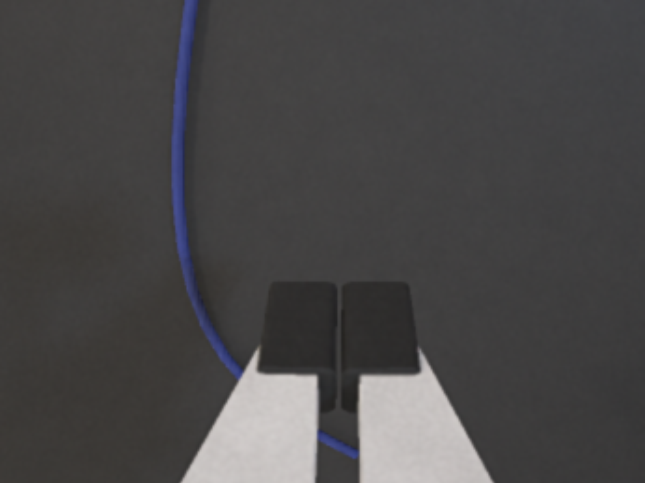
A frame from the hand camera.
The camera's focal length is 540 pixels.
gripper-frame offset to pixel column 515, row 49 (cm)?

right: 4 cm / up: 2 cm / forward: 7 cm

